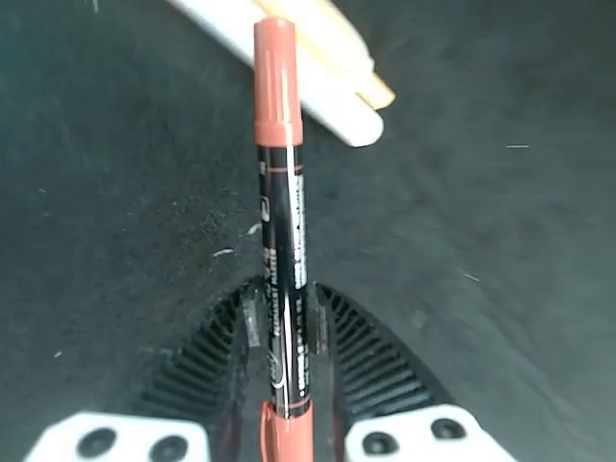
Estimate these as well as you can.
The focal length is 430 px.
Of pixel column 72, row 254 and pixel column 602, row 253, the more distant from the viewpoint is pixel column 602, row 253.
The estimated depth of the white pen at column 318, row 96 from the camera is 0.152 m.
The distance from the camera to pixel column 518, row 71 is 0.168 m.
Seen from the camera, pixel column 364, row 201 lies at a depth of 0.169 m.
